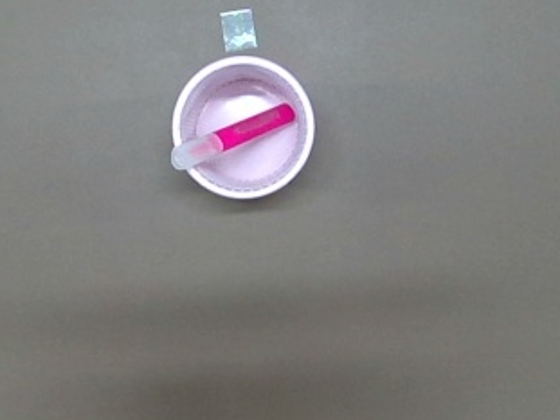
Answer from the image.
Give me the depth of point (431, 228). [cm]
55 centimeters.
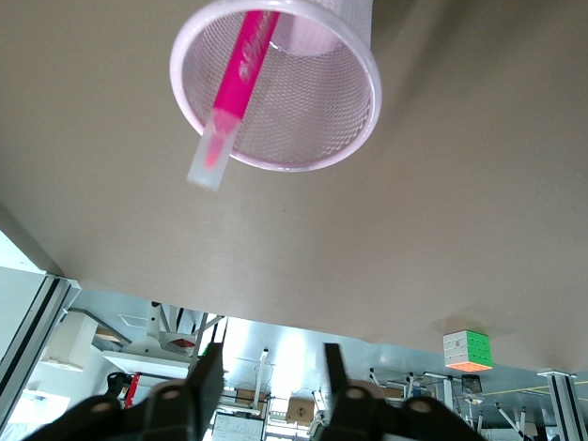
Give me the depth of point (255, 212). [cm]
41 centimeters.
